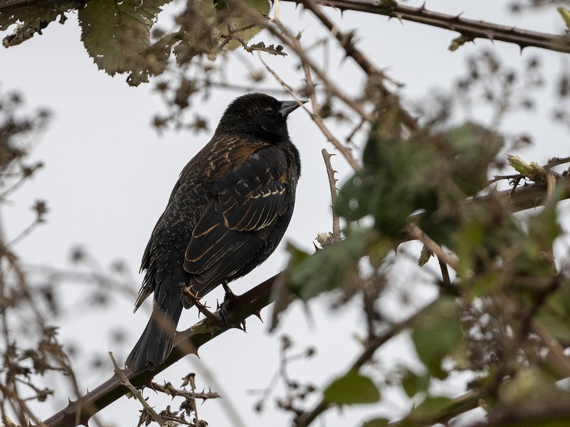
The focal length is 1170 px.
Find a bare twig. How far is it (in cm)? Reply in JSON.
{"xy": [332, 194], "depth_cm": 81.4}
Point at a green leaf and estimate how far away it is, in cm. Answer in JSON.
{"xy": [328, 264], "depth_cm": 62.0}
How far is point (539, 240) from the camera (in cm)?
59.6
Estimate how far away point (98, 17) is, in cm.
89.1
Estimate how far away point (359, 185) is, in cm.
63.5
